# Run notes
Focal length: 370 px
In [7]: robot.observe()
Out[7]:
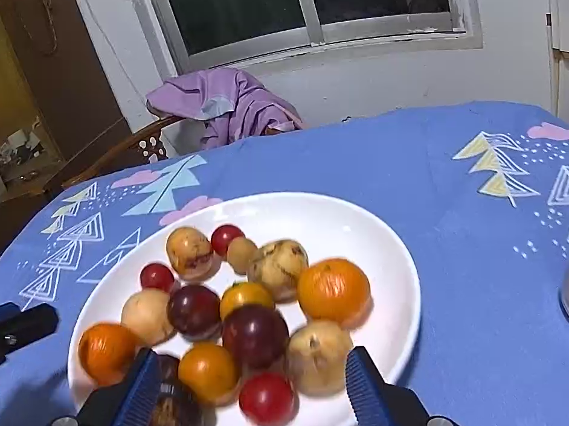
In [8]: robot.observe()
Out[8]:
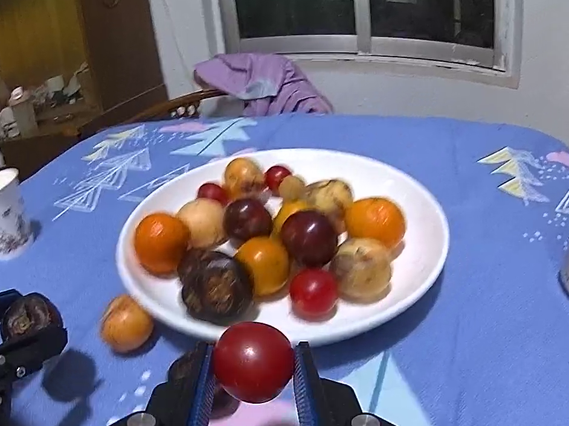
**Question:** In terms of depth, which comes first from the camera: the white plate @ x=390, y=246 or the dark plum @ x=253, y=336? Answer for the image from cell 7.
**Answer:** The dark plum is closest.

